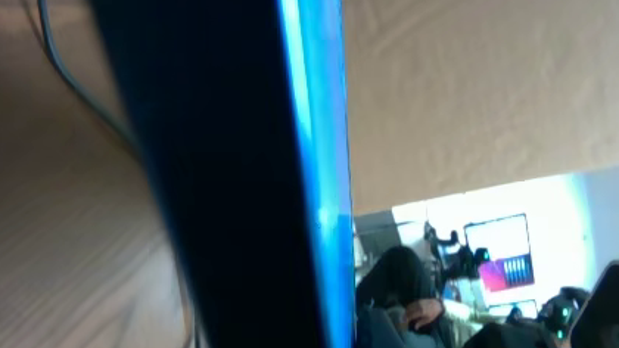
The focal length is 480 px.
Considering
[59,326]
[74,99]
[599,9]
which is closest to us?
[59,326]

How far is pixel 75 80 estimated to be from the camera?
0.336 meters

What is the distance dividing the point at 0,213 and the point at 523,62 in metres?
0.762

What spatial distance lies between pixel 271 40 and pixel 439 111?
84.5 centimetres

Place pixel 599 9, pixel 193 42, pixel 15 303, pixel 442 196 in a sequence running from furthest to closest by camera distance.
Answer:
pixel 442 196
pixel 599 9
pixel 15 303
pixel 193 42

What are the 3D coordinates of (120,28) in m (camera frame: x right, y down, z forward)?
(-0.018, -0.014, 0.046)

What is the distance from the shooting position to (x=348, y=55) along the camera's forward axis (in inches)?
33.60

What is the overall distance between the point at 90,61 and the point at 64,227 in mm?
129

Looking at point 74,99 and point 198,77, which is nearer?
point 198,77

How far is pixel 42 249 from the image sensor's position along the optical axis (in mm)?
281

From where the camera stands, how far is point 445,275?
221.6cm

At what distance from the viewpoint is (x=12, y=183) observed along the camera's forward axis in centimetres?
27.2

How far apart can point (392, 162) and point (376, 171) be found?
37 mm

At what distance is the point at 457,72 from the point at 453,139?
0.124 meters

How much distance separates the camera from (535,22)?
0.745 metres

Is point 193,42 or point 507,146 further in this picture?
point 507,146

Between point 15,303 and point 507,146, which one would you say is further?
point 507,146

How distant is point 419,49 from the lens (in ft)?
2.678

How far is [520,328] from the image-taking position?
0.577 ft

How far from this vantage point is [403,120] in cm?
87.5

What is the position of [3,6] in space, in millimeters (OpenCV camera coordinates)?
(-181, -99, 292)

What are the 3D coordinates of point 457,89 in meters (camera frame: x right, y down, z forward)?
(0.262, -0.150, 0.826)

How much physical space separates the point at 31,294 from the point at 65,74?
0.144 meters
